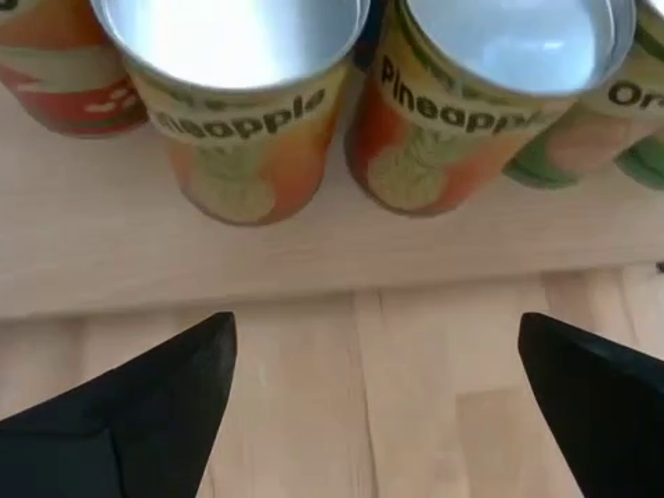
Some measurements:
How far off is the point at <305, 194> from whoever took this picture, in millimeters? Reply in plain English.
The point at <305, 194> has a depth from the camera of 191 mm.
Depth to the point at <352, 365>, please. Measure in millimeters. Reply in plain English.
The camera is separated from the point at <352, 365> by 227 mm.
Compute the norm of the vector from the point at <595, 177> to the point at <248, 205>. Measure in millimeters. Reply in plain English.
The point at <595, 177> and the point at <248, 205> are 184 mm apart.
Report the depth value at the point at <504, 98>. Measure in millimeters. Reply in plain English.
The range from the camera to the point at <504, 98> is 122 mm.
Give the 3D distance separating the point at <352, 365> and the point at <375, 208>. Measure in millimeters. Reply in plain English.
Between the point at <352, 365> and the point at <375, 208>, the distance is 81 mm.
